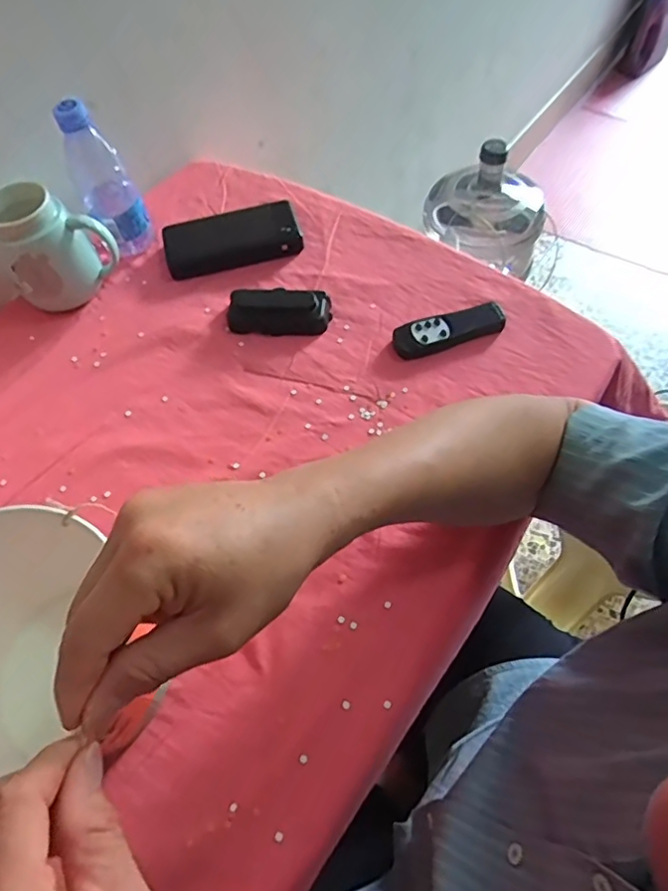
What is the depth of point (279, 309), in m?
0.592
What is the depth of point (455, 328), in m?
0.569
